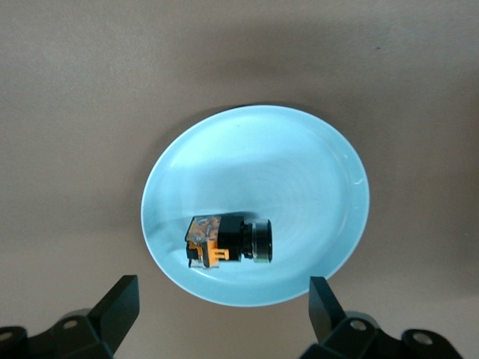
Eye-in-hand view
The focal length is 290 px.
Q: gripper to the light blue plate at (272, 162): go left or go right?
(1) right
(2) left
A: 1
Q: In this camera frame, is the light blue plate above or below where the gripper is pointing, i.e. should it move up or down?
(1) up
(2) down
A: 1
Q: What's the camera depth reading for the light blue plate?
(1) 24 centimetres
(2) 51 centimetres
(3) 11 centimetres
A: 1
